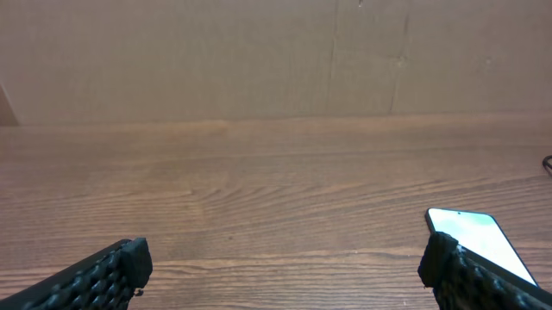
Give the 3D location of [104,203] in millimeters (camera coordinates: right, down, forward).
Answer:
(-232, 65, 375)

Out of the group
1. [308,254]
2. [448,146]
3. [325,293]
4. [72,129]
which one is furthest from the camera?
[72,129]

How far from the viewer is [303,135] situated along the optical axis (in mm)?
548

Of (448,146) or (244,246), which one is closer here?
(244,246)

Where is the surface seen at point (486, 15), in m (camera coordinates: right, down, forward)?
(0.417, -0.279, 0.550)

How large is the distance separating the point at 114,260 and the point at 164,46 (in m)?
0.553

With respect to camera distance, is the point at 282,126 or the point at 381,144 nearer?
the point at 381,144

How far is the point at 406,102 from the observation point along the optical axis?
2.055 ft

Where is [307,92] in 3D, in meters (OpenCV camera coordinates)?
(0.066, -0.136, 0.603)

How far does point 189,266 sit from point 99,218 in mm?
151

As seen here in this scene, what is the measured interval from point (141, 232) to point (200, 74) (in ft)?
1.165

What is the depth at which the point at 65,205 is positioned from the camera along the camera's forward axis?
0.372 metres

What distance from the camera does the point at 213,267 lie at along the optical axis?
288 mm

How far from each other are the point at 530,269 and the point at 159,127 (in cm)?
60.8

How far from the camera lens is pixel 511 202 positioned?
371 millimetres

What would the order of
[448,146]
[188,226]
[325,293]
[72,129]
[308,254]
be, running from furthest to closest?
[72,129], [448,146], [188,226], [308,254], [325,293]

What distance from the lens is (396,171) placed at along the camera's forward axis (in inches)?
17.14

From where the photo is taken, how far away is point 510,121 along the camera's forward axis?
0.597 m

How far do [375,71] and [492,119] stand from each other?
0.283m

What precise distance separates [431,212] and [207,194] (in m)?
0.292

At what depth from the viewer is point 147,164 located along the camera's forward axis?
0.461 m

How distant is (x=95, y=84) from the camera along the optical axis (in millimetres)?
571

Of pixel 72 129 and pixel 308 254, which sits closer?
pixel 308 254
